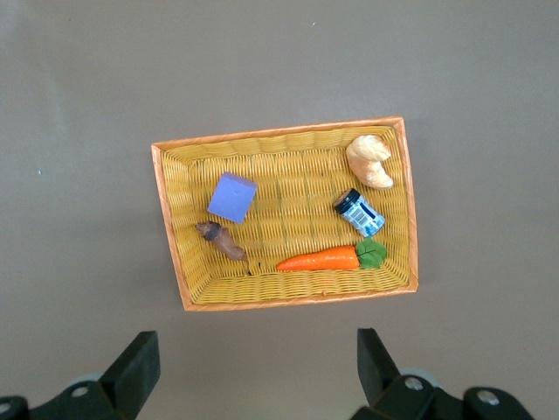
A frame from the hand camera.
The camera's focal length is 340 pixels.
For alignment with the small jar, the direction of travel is right.
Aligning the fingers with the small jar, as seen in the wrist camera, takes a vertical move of 12 millimeters up.
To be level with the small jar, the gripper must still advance 386 millimeters.
